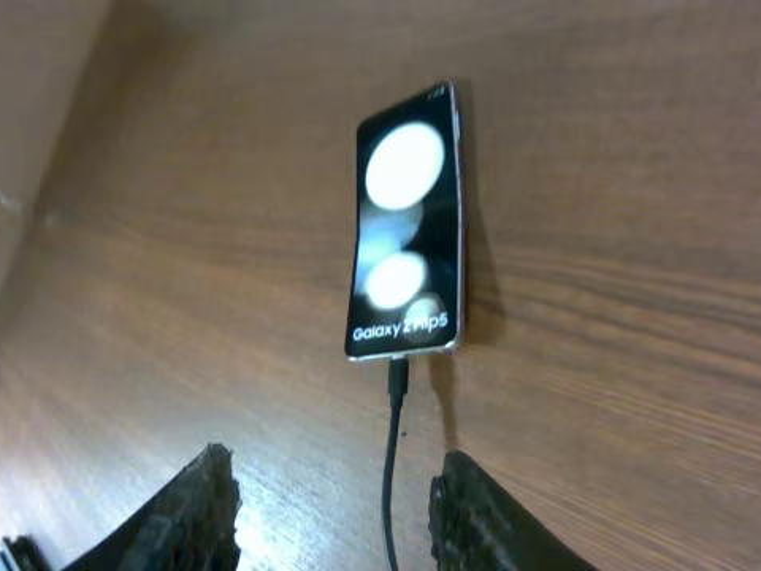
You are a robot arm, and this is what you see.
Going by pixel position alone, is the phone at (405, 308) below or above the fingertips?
above
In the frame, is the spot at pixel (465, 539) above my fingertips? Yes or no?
no
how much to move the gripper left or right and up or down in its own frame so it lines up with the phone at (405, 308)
right 1.3 inches / down 2.2 inches
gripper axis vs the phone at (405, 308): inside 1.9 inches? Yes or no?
no
